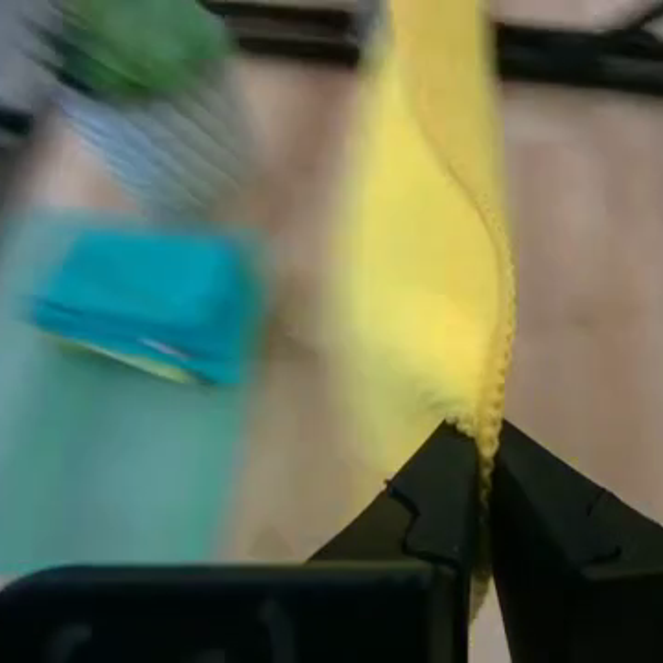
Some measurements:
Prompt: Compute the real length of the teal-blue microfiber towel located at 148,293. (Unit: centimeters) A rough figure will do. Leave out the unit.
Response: 15

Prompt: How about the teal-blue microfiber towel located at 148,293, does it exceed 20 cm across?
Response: No.

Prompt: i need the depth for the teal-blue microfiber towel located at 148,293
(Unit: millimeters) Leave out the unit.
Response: 420

